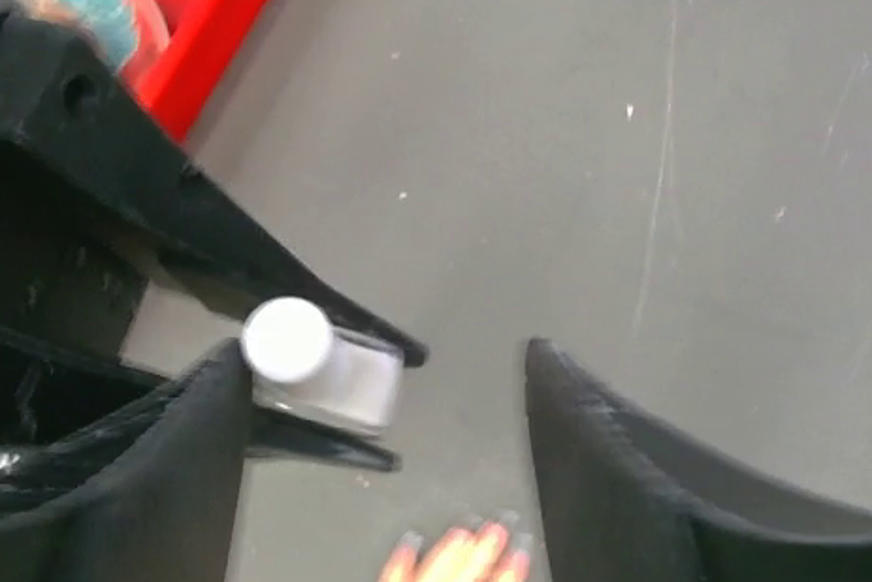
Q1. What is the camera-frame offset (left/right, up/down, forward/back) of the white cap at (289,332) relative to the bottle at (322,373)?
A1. 6 mm to the left, 8 mm up, 5 mm back

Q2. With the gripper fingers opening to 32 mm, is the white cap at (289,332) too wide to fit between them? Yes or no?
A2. no

